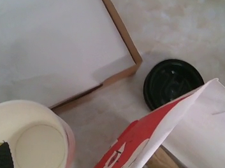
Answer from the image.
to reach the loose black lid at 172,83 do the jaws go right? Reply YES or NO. YES
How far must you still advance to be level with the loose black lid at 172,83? 261mm
